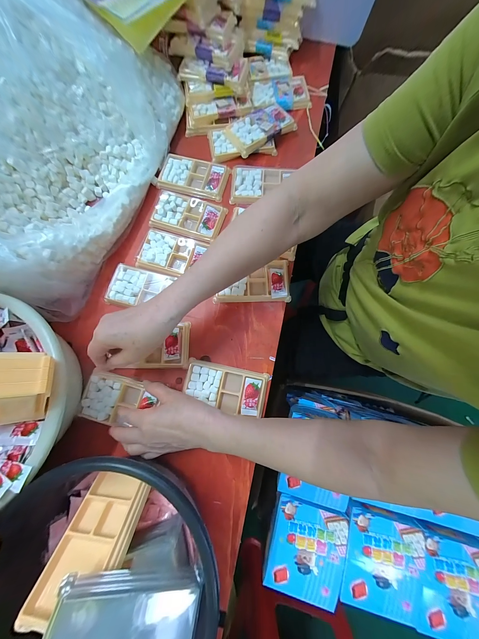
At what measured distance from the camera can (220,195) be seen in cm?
40.8

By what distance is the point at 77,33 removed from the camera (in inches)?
13.11

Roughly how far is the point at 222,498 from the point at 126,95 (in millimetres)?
710

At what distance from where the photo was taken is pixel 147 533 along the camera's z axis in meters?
0.267

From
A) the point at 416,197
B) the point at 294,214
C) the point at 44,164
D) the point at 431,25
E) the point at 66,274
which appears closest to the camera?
the point at 416,197

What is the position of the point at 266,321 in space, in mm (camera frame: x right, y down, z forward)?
(48, 3, 361)

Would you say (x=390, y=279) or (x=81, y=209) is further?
(x=81, y=209)

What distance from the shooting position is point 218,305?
36.9 cm

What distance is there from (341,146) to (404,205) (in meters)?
0.096

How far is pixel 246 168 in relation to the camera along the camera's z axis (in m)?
0.416

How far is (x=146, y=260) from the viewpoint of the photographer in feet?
1.230

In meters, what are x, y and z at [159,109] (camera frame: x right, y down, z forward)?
(-0.157, -0.416, 0.403)

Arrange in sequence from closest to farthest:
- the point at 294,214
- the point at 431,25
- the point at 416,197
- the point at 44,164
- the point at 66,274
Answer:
1. the point at 416,197
2. the point at 294,214
3. the point at 66,274
4. the point at 44,164
5. the point at 431,25

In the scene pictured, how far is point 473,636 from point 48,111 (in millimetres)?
1216

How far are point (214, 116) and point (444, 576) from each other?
104.2 cm

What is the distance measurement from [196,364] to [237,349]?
74 mm

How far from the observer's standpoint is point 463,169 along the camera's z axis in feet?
0.509

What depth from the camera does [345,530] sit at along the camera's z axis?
417 millimetres

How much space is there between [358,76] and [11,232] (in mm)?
870

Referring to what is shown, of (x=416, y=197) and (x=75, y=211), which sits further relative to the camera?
(x=75, y=211)

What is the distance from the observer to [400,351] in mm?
251

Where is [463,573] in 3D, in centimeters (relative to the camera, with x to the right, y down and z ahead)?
(44.3, 50.0, 40.1)
